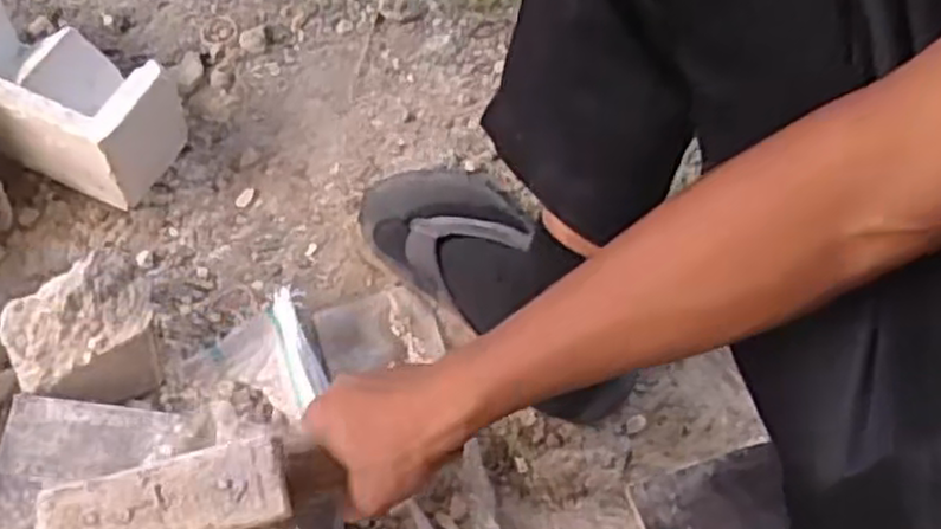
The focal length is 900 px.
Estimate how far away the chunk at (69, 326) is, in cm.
69.5
